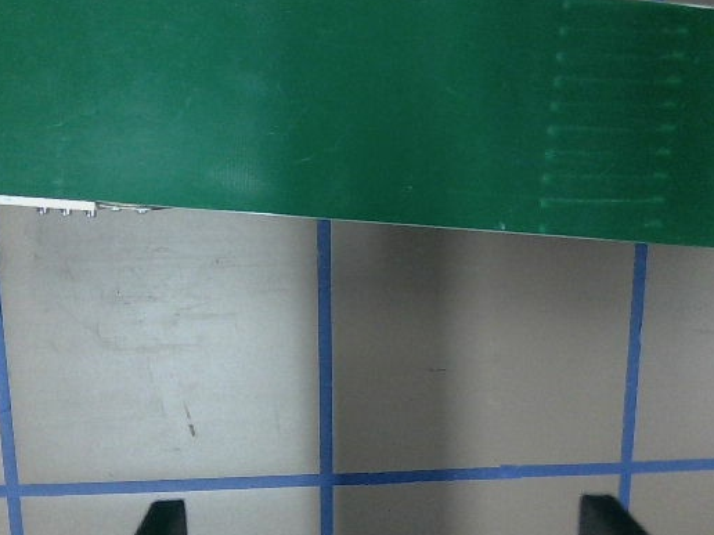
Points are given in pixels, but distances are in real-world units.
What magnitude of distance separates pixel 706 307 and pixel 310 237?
0.32 m

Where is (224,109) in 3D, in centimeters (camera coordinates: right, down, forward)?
(-8.1, -9.6, 38.9)

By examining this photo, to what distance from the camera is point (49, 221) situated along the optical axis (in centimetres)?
45.5

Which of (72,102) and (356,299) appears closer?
(72,102)

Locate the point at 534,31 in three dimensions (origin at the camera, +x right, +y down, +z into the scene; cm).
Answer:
(11.1, -14.9, 40.9)

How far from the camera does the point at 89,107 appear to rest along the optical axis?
37.9cm

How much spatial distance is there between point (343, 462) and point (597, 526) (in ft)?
1.25

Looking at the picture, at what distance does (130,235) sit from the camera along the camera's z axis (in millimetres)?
462

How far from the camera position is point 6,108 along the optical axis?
14.72 inches

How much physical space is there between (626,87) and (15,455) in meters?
0.51

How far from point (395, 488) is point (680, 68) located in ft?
1.19

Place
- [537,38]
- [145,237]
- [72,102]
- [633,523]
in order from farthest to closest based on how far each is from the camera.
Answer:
[145,237]
[537,38]
[72,102]
[633,523]

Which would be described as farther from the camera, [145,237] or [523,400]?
[523,400]

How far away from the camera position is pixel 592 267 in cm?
49.9

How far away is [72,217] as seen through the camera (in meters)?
0.46

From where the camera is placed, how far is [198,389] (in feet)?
1.58

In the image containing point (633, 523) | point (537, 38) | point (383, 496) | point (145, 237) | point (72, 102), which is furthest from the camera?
point (383, 496)

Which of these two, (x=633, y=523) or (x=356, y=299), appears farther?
(x=356, y=299)

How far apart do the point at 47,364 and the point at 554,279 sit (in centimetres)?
38.8

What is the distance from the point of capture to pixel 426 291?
488 millimetres

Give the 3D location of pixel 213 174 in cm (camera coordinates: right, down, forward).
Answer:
(-8.8, -5.7, 39.0)

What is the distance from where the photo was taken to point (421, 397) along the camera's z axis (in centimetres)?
49.9

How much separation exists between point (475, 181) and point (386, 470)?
9.47 inches
